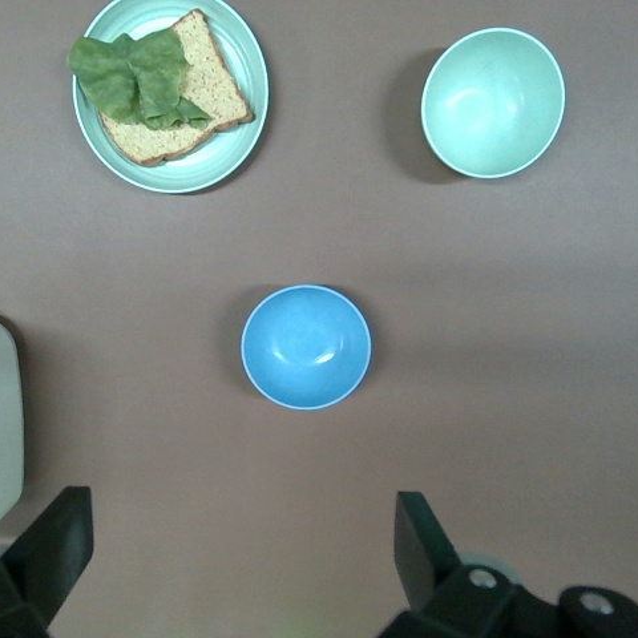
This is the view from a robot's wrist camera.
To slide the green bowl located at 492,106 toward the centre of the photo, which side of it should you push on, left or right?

right

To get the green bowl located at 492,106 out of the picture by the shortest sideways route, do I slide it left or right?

right

